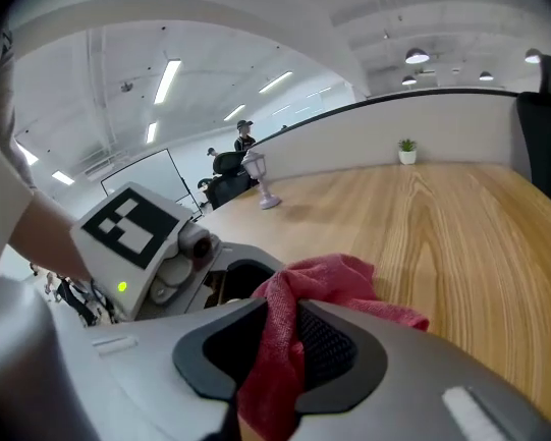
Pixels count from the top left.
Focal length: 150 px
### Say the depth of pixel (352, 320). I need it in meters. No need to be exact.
0.07

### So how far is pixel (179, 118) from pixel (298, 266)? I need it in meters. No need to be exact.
6.38

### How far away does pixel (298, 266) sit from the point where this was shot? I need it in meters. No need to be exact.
0.13

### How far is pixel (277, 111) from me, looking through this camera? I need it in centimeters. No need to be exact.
490

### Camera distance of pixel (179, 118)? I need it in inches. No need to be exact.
169

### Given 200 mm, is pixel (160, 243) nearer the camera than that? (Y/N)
Y

